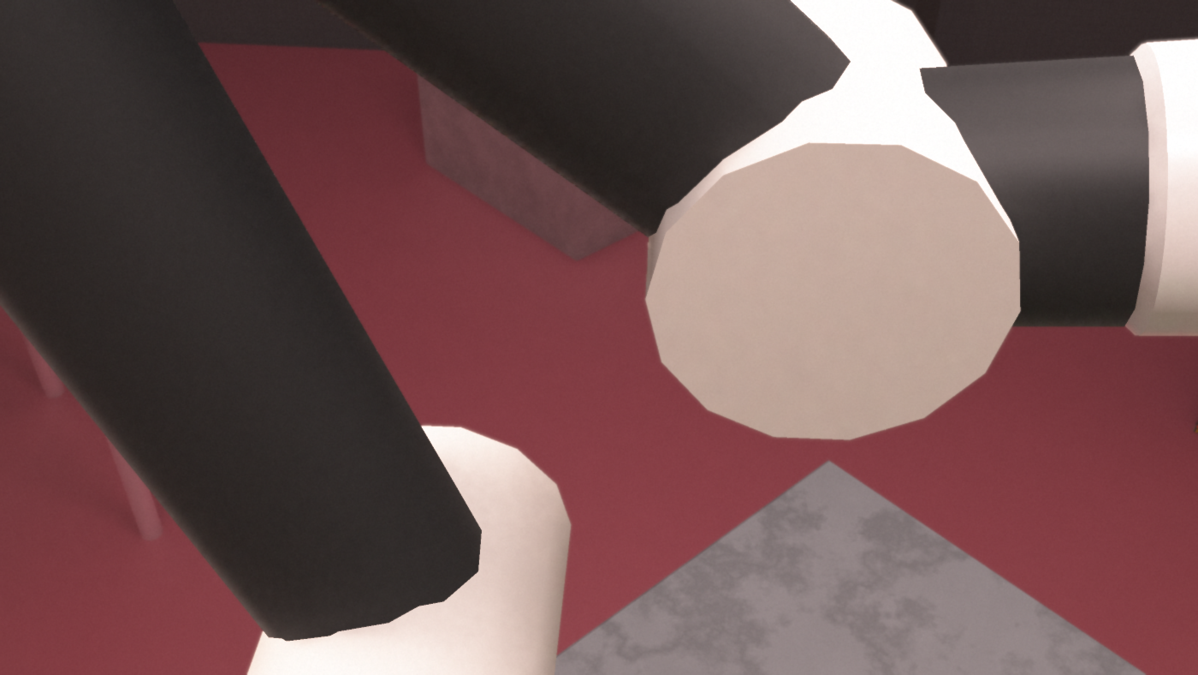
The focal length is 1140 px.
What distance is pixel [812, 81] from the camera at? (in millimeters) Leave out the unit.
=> 238
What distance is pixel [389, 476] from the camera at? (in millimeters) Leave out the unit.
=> 266
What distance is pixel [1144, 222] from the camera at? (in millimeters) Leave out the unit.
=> 234
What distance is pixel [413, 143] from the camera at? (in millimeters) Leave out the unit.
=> 2426
